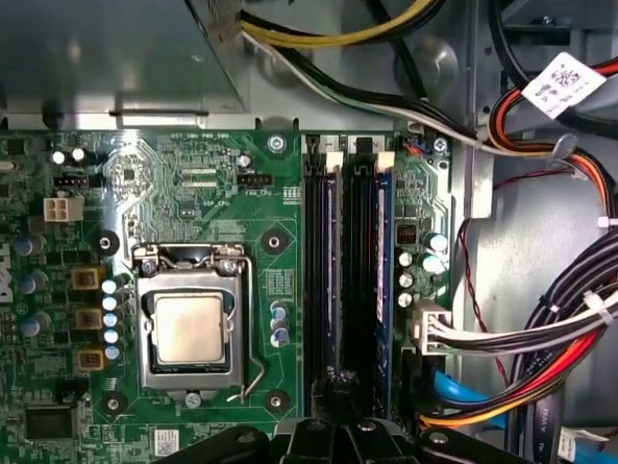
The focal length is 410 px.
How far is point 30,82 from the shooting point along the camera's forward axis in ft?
0.451

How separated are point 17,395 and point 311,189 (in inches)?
6.50

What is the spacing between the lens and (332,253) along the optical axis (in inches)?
7.21

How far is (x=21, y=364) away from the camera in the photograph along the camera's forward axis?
0.609ft

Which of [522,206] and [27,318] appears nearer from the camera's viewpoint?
[27,318]

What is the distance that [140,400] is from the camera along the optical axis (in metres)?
0.190

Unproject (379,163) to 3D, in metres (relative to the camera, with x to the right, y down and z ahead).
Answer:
(0.028, -0.027, 0.166)

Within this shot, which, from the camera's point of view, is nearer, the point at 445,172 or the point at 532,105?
the point at 532,105

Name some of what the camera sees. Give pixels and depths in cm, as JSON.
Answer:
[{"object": "large green motherboard", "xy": [183, 199], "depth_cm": 18.3}]

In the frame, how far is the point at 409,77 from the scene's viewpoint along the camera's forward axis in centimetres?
19.3

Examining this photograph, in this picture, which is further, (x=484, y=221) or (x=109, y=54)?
(x=484, y=221)

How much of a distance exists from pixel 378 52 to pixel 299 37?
5.1cm

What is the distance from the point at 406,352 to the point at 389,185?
0.252 ft

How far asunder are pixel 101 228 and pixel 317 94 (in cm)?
11.4

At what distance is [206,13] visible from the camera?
3.83 inches

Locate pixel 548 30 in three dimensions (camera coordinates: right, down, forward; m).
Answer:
(0.110, -0.092, 0.189)

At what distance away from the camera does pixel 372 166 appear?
0.175 metres

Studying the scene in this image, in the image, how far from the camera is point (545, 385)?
14.3cm
